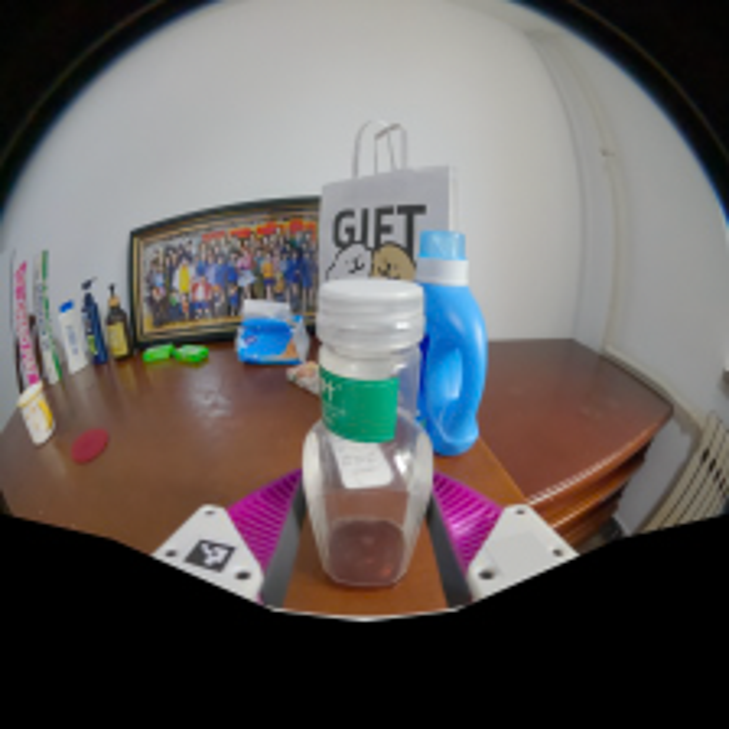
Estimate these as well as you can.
<question>Guess how far the white gift bag at pixel (385, 222) is from the lens.
(1) 11.2 in
(2) 16.2 in</question>
<answer>(2)</answer>
<question>Please tell me whether the brown wooden table at pixel (164, 440) or the spot at pixel (268, 297) is farther from the camera.
(1) the spot at pixel (268, 297)
(2) the brown wooden table at pixel (164, 440)</question>
<answer>(1)</answer>
<question>whether the spot at pixel (548, 206) is farther from the viewer than the blue detergent jug at pixel (450, 343)
(1) No
(2) Yes</question>
<answer>(2)</answer>
<question>How far apart are the brown wooden table at pixel (164, 440) and the blue detergent jug at pixel (450, 343) in real space, point to point?
(1) 14.7 in
(2) 28.8 in</question>
<answer>(1)</answer>
<question>Distance between the spot at pixel (291, 356) and the white gift bag at pixel (385, 222) please
(1) 11.5 in
(2) 7.2 in</question>
<answer>(1)</answer>
<question>Which of the spot at pixel (470, 457) or the spot at pixel (203, 317) is the shorter distance from the camera?
(1) the spot at pixel (470, 457)
(2) the spot at pixel (203, 317)</question>
<answer>(1)</answer>
<question>I need to know if the spot at pixel (183, 336) is closer than 60 in to the camera.
(1) Yes
(2) No</question>
<answer>(1)</answer>
<question>Give an estimate of the distance between the spot at pixel (463, 288) and the spot at pixel (548, 206).
(1) 19.0 in
(2) 10.7 in
(3) 33.7 in
(4) 6.1 in</question>
<answer>(3)</answer>
